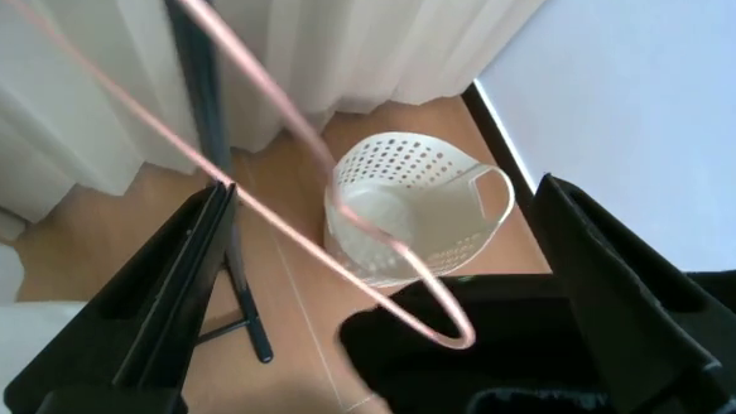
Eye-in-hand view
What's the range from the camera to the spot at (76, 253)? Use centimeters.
105.3

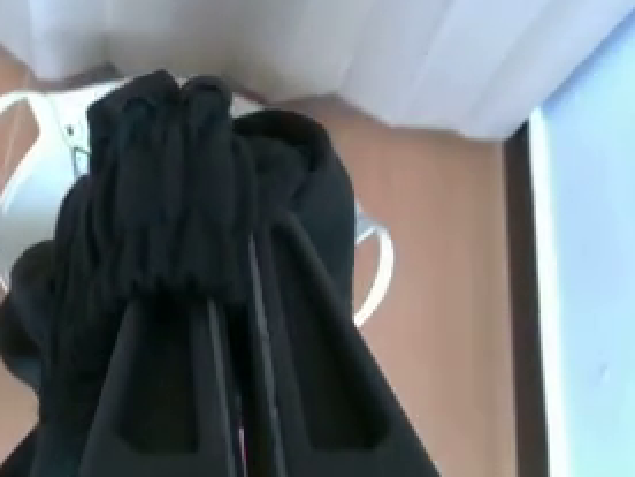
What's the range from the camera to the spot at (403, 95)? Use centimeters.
124.9

